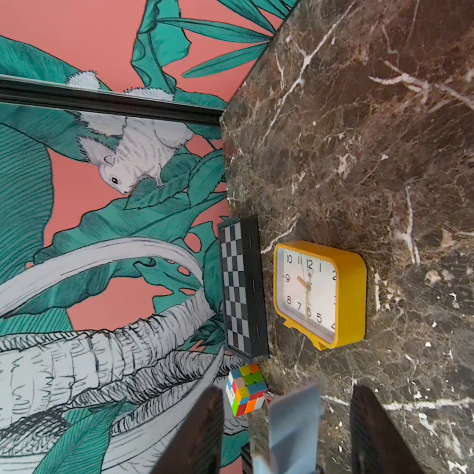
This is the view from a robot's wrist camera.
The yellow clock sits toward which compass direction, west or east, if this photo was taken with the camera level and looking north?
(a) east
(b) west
(a) east
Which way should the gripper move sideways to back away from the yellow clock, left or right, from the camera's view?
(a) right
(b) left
(b) left
